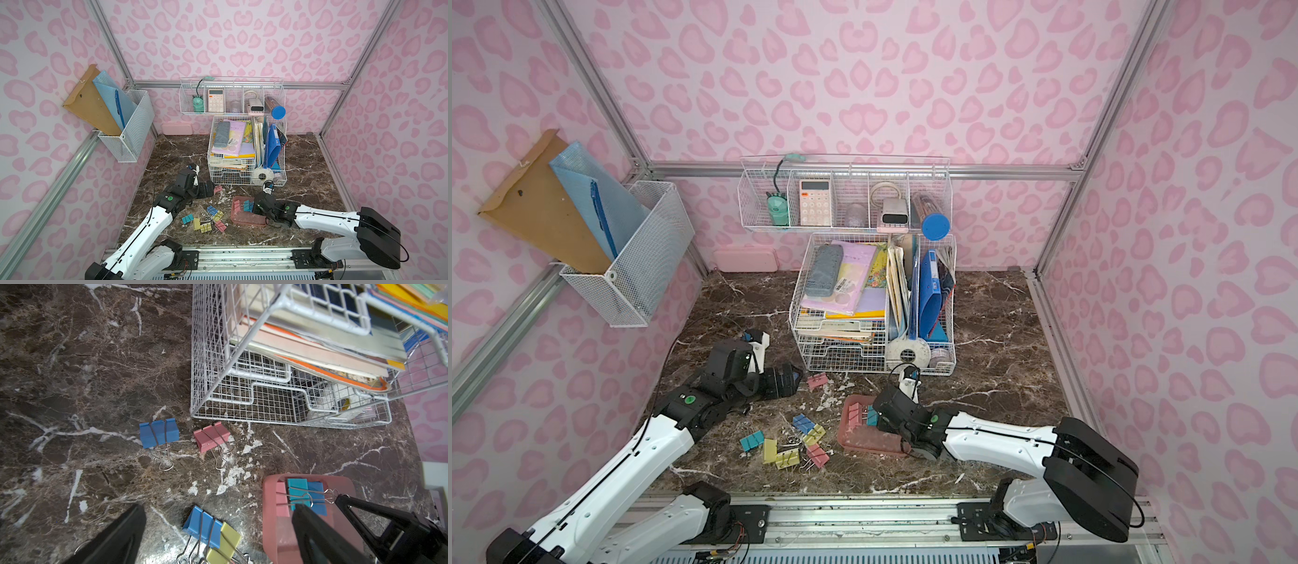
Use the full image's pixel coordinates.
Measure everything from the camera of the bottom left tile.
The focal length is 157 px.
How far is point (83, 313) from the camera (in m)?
0.23
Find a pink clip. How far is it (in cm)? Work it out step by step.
Location: (211, 436)
Edge pixels: (196, 442), (228, 430)
Size in pixels = √((228 - 196)² + (442 - 430)²) = 34 px
Actual size ≈ 5.2 cm
Distance = focal length × actual size / size in pixels = 157 × 5.2 / 34 = 24.0 cm
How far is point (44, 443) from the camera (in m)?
0.19
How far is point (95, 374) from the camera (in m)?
0.22
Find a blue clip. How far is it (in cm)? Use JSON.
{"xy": [159, 433], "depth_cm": 21.5}
